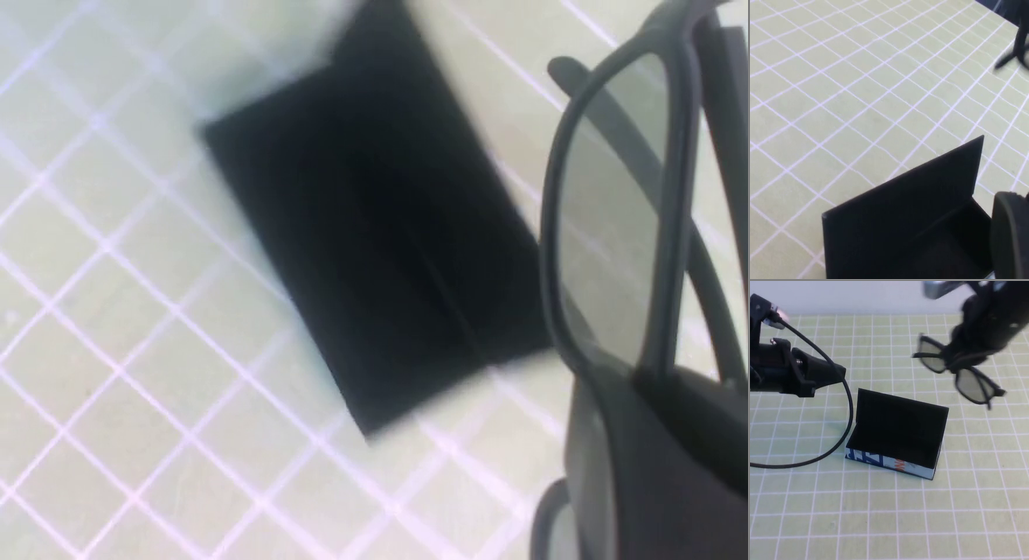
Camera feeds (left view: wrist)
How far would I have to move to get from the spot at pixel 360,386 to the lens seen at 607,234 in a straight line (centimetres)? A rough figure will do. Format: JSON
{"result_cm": 14}
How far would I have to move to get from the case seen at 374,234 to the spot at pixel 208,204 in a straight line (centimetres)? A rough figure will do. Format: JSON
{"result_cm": 8}
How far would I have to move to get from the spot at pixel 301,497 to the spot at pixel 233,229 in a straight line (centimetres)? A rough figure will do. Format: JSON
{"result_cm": 13}
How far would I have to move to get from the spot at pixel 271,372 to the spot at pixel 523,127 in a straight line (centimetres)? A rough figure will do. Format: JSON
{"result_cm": 17}
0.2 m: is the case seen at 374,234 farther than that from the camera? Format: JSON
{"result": true}
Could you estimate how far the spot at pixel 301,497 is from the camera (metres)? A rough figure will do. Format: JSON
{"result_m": 0.34}
